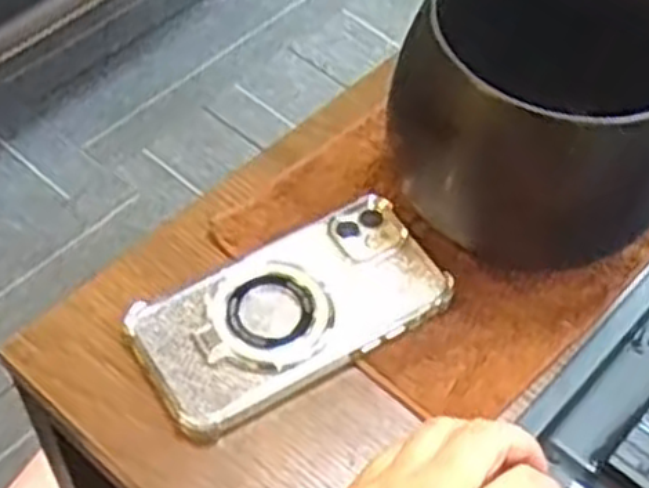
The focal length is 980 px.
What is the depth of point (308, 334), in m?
0.464
